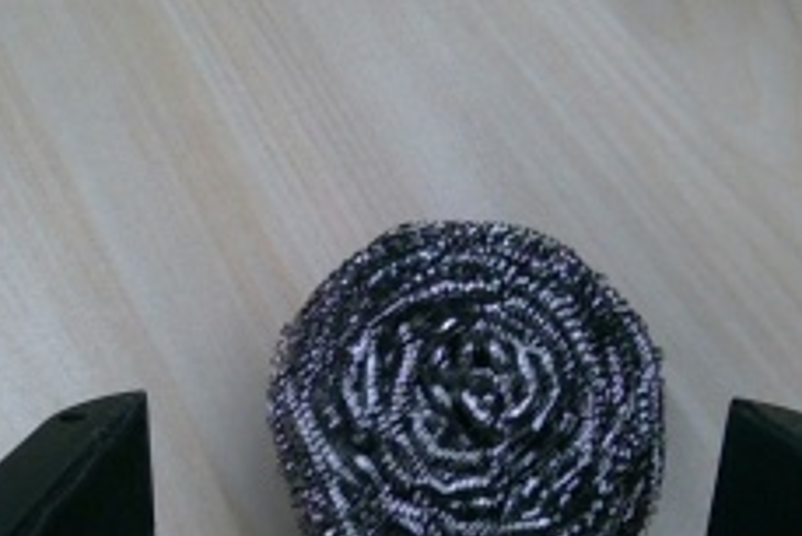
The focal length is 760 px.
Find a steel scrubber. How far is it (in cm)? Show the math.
Position in the image: (471, 425)
Edge pixels: (274, 430), (663, 430)
Apparent span = 663 - 274 = 389 px
Physical span: about 5.5 cm
Depth = focal length * physical span / apparent span = 760 * 5.5 / 389 = 10.7 cm
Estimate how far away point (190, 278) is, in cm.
14.6
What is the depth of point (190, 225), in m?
0.148
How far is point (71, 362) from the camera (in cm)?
14.2
